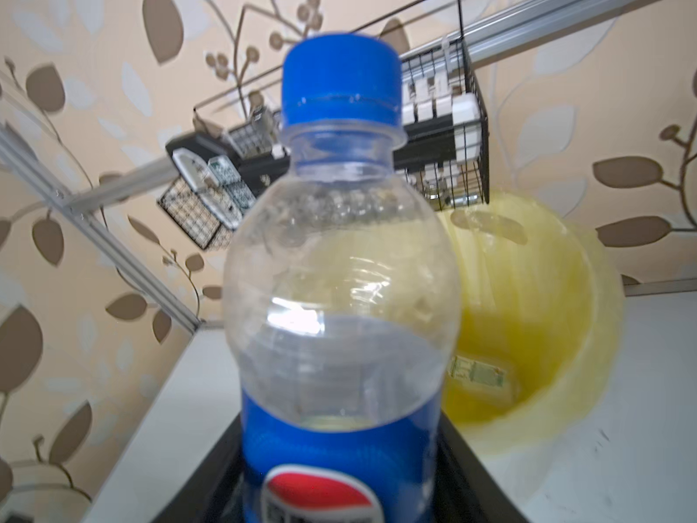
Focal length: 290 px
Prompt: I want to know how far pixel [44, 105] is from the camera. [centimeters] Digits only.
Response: 49.9

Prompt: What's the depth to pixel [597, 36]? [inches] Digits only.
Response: 12.3

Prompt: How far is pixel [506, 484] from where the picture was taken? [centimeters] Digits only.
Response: 37.4

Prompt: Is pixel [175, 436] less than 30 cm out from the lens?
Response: No

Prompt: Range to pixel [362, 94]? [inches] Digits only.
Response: 2.7

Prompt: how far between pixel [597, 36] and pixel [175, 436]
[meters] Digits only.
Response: 0.907

